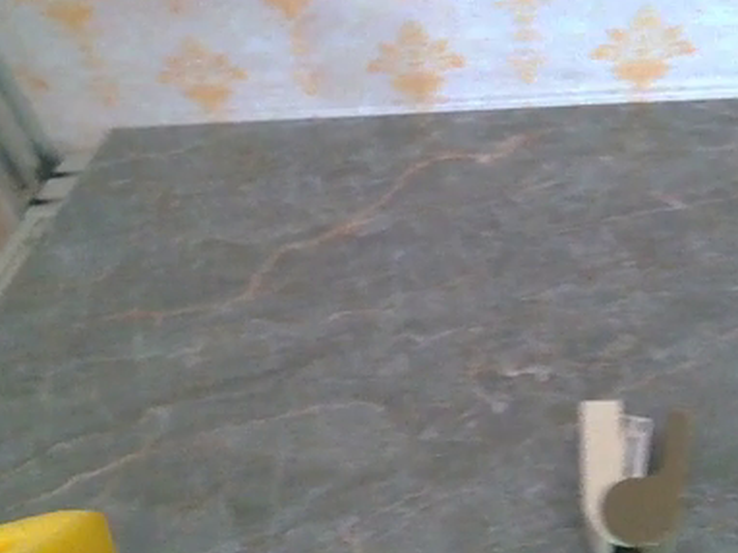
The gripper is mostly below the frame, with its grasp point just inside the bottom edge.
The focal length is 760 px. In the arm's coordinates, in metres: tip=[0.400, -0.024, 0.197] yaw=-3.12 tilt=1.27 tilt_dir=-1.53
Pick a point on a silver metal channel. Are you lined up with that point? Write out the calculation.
Silver metal channel: at (636, 447)
Where the gripper would land, going straight down: below the picture
Gap right in the picture ≈ 0.056 m
Gap up in the picture ≈ 0.119 m
Picture right, in the arm's axes = (cos(yaw), sin(yaw)) = (cos(-3.12), sin(-3.12)) = (-1.000, -0.022)
Picture up, in the arm's axes = (-sin(yaw), cos(yaw)) = (0.022, -1.000)
Move = gap right × picture right + gap up × picture up = 0.056 × (-1.000, -0.022) + 0.119 × (0.022, -1.000) = (-0.053, -0.120) m
Goal = tip + move = (0.400, -0.024) + (-0.053, -0.120) = (0.347, -0.144) m
Distance to move = √((-0.053)² + (-0.120)²) = 0.131 m
Lined up (within 0.02 m)? 0.131 ≥ 0.02, so no
